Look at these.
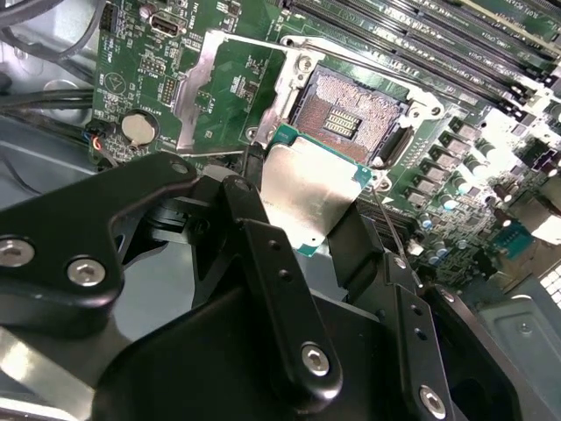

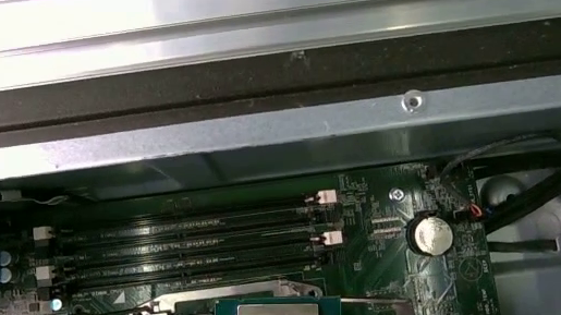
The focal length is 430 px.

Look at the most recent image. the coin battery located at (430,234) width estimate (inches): 0.9
